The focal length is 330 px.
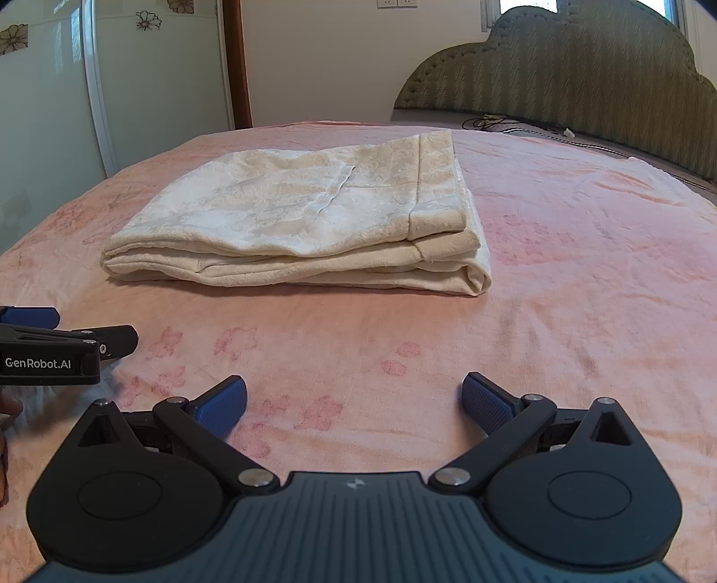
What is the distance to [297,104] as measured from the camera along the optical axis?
1.374 meters

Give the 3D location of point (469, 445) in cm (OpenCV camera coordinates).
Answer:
(4.5, 5.8, 12.2)

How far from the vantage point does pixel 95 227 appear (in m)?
0.322

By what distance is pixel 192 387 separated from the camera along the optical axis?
0.148 meters

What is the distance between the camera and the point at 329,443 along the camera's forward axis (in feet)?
0.412

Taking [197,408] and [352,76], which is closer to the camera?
[197,408]

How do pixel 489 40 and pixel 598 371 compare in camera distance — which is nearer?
pixel 598 371

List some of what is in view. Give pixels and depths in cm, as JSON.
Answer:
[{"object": "cream pants", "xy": [295, 224], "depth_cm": 21.8}, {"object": "green headboard", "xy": [582, 81], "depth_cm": 94.4}]

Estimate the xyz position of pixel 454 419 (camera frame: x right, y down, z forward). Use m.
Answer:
(0.041, 0.050, 0.132)

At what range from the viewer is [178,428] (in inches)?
2.82

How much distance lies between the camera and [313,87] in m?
1.310

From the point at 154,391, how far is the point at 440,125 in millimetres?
1471

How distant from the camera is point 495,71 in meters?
1.062

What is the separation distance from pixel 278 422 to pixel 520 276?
0.179m

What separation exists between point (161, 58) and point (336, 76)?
765 mm

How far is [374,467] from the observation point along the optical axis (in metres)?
0.117

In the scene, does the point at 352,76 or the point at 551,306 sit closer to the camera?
the point at 551,306

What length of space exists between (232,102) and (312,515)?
176.7 centimetres
